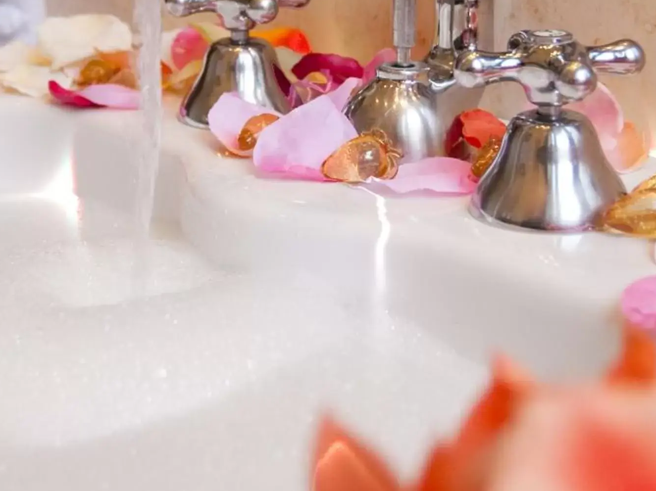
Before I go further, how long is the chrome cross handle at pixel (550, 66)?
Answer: 8.1 centimeters.
